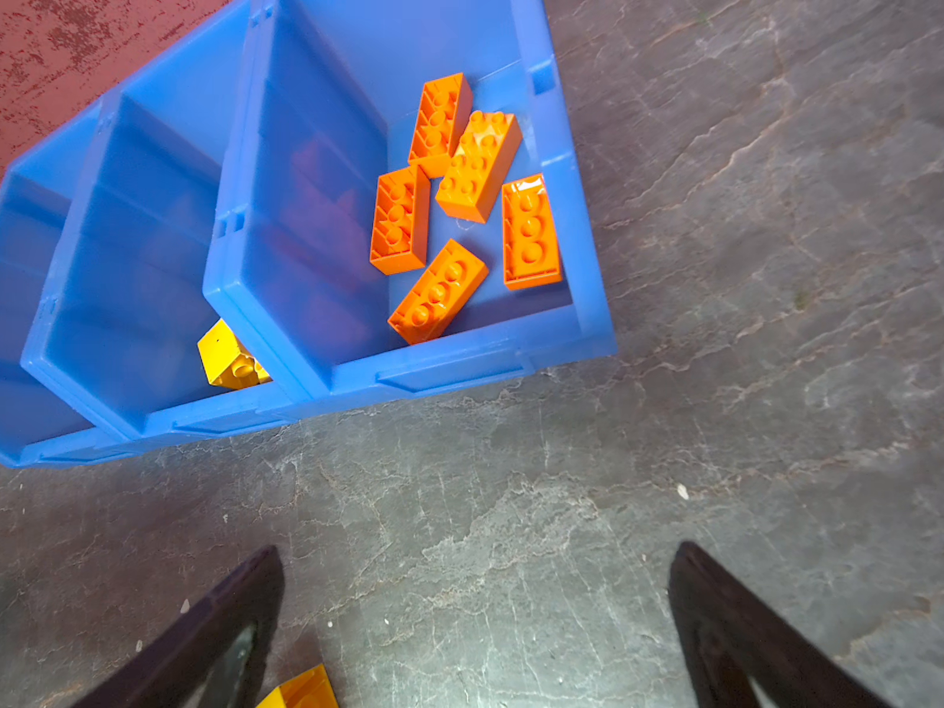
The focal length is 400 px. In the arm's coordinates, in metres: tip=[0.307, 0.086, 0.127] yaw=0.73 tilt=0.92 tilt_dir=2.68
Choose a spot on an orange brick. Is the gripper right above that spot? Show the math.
Orange brick: pixel (452, 278)
Where the gripper would land: (569, 536)
Error right in the image ≈ -0.055 m
Error up in the image ≈ 0.136 m
Image right, in the arm's axes = (cos(yaw), sin(yaw)) = (cos(0.73), sin(0.73)) = (0.745, 0.667)
Image up, in the arm's axes = (-sin(yaw), cos(yaw)) = (-0.667, 0.745)
Move = error right * image right + error up * image up = -0.055 * (0.745, 0.667) + 0.136 * (-0.667, 0.745) = (-0.132, 0.065) m
New position = tip + move = (0.307, 0.086) + (-0.132, 0.065) = (0.175, 0.151) m
Length of the move = sqrt((-0.132)^2 + 0.065^2) = 0.147 m
Lined up (within 0.02 m)? 0.147 >= 0.02, so no
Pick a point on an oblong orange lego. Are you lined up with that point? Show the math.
Oblong orange lego: pixel (405, 185)
Where the gripper would land: (569, 536)
Error right in the image ≈ -0.085 m
Error up in the image ≈ 0.203 m
Image right, in the arm's axes = (cos(yaw), sin(yaw)) = (cos(0.73), sin(0.73)) = (0.745, 0.667)
Image up, in the arm's axes = (-sin(yaw), cos(yaw)) = (-0.667, 0.745)
Move = error right * image right + error up * image up = -0.085 * (0.745, 0.667) + 0.203 * (-0.667, 0.745) = (-0.199, 0.095) m
New position = tip + move = (0.307, 0.086) + (-0.199, 0.095) = (0.108, 0.181) m
Length of the move = sqrt((-0.199)^2 + 0.095^2) = 0.221 m
Lined up (within 0.02 m)? 0.221 >= 0.02, so no
